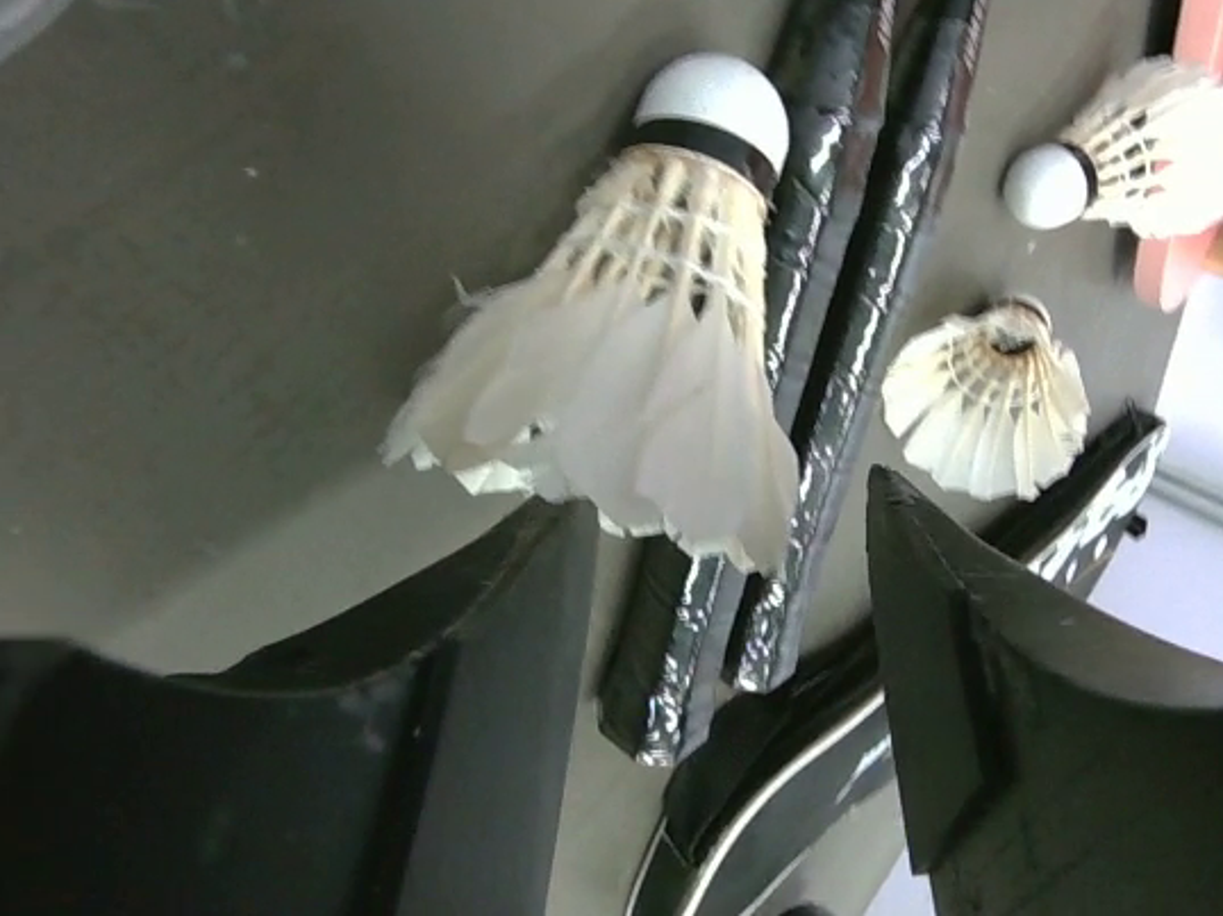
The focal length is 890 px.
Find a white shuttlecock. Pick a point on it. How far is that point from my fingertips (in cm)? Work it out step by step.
Where the fingertips would meet: pixel (727, 486), depth ≈ 14.9 cm
White shuttlecock: pixel (1155, 160), depth ≈ 30.6 cm
Ahead = object depth − fingertip depth = 30.6 − 14.9 = 15.7 cm
Right of the fingertips ≈ 15.0 cm
Down from the fingertips ≈ -9.3 cm
Distance = √(ahead² + right² + down²) = √(15.7² + 15.0² + (-9.3)²) = 23.6 cm
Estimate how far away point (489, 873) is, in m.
0.085
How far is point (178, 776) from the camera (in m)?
0.043
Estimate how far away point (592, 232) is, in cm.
13.1
